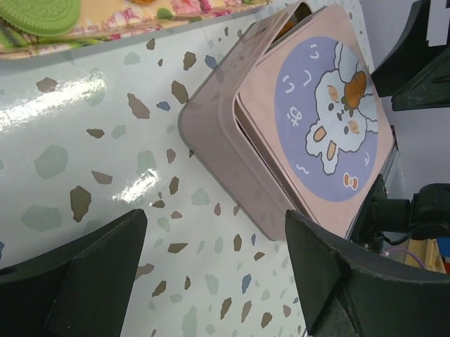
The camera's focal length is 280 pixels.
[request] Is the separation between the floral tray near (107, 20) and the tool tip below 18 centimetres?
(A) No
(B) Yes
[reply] B
